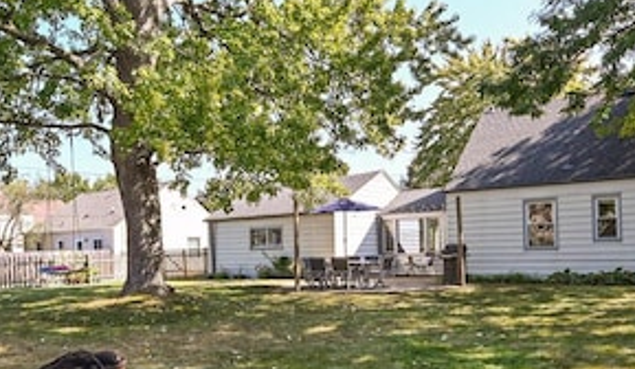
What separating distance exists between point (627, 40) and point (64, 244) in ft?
135

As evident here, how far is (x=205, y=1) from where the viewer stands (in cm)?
1516

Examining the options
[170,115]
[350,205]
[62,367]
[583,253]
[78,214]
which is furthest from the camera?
[78,214]

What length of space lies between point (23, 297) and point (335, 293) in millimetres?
8476

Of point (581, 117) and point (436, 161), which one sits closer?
point (581, 117)

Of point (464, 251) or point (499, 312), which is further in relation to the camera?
point (464, 251)

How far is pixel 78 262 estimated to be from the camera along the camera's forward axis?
29128mm

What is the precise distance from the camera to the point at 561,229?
1762 centimetres

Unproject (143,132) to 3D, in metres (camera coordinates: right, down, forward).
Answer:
(-2.74, -0.81, 10.57)

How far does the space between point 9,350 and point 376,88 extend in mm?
7887

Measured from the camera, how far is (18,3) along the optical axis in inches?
427

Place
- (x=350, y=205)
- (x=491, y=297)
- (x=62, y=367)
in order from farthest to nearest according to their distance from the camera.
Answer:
(x=350, y=205), (x=491, y=297), (x=62, y=367)

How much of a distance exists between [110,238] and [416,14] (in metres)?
31.9

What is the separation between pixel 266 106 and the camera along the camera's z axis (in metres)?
12.1

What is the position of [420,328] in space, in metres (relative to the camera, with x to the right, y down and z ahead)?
(1.59, 2.22, 10.37)

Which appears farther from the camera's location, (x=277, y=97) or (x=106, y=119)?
(x=106, y=119)

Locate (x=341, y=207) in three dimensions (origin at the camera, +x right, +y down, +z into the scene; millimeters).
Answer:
(749, 722, 20979)

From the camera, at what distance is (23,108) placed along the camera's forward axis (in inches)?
532

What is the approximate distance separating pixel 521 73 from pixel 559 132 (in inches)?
323

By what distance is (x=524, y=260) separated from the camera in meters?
18.2

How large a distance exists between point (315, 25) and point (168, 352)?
249 inches

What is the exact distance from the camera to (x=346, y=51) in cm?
1276

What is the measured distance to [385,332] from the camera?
1001cm
